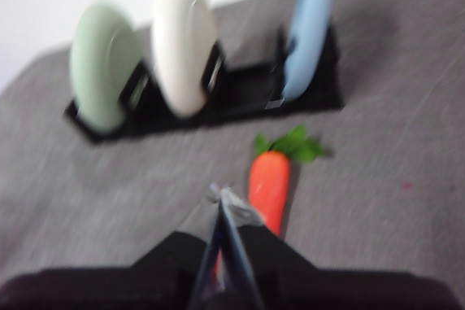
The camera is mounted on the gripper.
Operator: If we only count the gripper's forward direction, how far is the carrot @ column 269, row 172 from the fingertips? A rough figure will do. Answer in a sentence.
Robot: The carrot @ column 269, row 172 lies ahead of the gripper tips, along the gripper axis, by 22 centimeters.
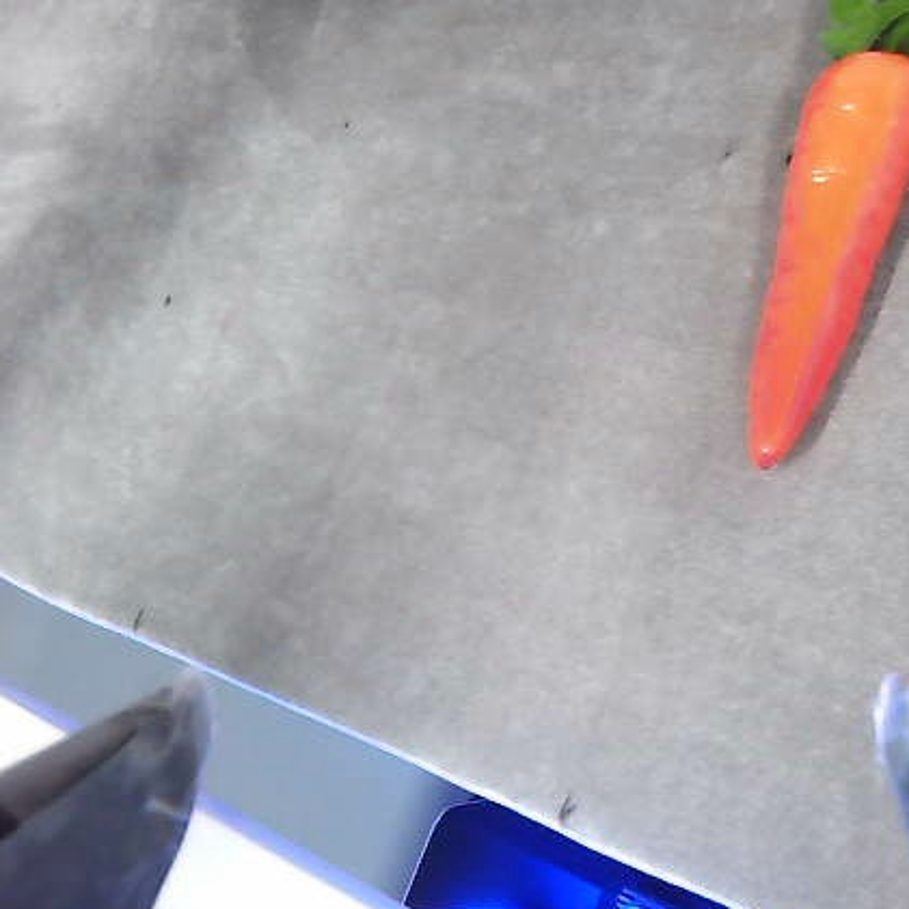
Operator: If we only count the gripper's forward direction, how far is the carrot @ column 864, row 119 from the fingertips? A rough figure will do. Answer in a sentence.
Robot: The carrot @ column 864, row 119 lies ahead of the gripper tips, along the gripper axis, by 23 centimeters.
